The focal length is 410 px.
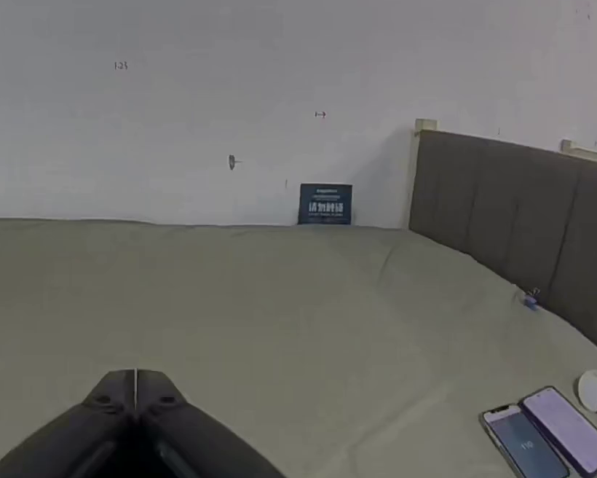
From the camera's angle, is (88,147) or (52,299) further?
(88,147)

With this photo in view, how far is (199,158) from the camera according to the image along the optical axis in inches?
46.70

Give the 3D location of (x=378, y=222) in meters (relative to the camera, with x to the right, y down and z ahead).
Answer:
(0.271, -0.050, 1.410)

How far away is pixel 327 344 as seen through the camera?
63.8cm

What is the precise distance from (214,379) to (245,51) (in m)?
0.953

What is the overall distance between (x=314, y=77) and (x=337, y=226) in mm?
451

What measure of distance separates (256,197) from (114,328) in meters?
0.760

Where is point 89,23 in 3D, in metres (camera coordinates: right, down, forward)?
(-0.563, -0.628, 0.970)

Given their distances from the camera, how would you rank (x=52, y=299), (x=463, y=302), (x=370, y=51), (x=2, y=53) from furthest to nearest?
1. (x=370, y=51)
2. (x=2, y=53)
3. (x=463, y=302)
4. (x=52, y=299)

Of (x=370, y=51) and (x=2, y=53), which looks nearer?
(x=2, y=53)

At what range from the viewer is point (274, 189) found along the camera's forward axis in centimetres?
128.1

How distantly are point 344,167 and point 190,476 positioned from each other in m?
1.295

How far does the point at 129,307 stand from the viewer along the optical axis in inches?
25.65

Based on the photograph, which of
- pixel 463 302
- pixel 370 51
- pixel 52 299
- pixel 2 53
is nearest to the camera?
pixel 52 299

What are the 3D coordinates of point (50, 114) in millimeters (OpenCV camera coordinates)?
(-709, -366, 1013)

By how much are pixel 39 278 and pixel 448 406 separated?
72.7 cm

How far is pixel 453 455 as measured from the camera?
441 millimetres

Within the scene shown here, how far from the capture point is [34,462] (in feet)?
0.197

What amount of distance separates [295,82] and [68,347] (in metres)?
0.989

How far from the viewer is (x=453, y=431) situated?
0.479m

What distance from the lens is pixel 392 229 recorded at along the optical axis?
129.8 centimetres

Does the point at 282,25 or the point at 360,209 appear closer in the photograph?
the point at 282,25

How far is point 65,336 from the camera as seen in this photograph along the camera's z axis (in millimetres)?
526
